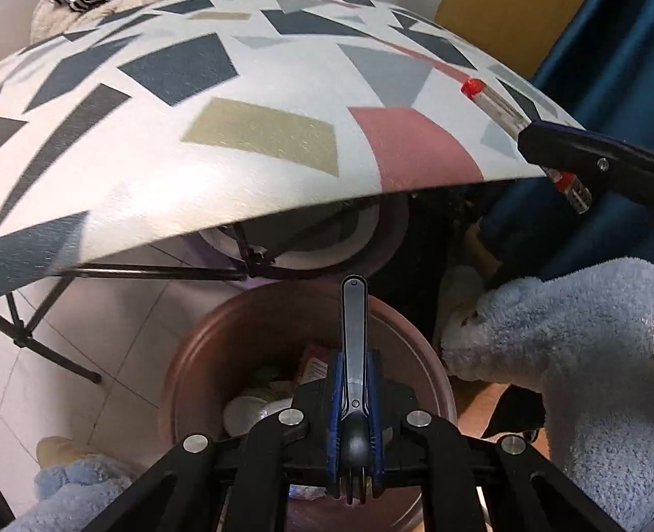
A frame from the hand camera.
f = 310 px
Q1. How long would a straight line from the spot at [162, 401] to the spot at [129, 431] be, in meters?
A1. Just about 0.401 meters.

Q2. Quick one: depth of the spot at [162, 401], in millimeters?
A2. It's 209 millimeters away.

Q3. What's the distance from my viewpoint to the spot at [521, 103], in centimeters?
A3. Somewhere near 29.0 centimeters.

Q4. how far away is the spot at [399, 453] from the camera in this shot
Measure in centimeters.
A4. About 6.8 centimeters from the camera.

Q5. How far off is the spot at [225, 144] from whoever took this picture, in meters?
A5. The camera is 0.148 meters from the spot at [225, 144].

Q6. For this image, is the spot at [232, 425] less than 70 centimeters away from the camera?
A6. Yes

